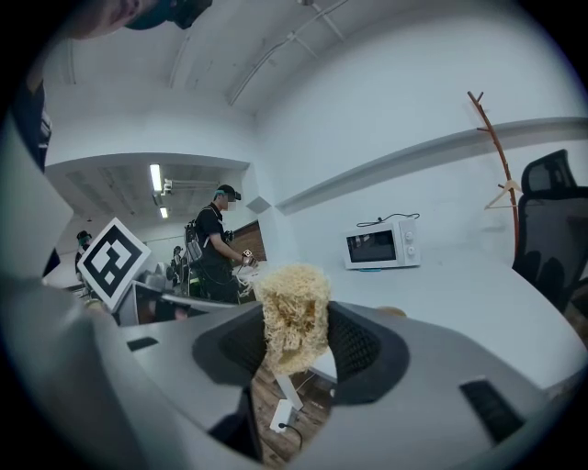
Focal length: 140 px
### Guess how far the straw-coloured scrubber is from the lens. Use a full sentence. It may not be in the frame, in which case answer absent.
Measured from the camera, the straw-coloured scrubber is 0.10m away.

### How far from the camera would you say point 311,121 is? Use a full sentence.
In this image, the depth of point 311,121 is roughly 1.23m.

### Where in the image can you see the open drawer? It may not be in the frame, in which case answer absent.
absent

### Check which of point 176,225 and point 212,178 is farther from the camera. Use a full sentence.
Of point 176,225 and point 212,178, the more distant from the viewpoint is point 176,225.

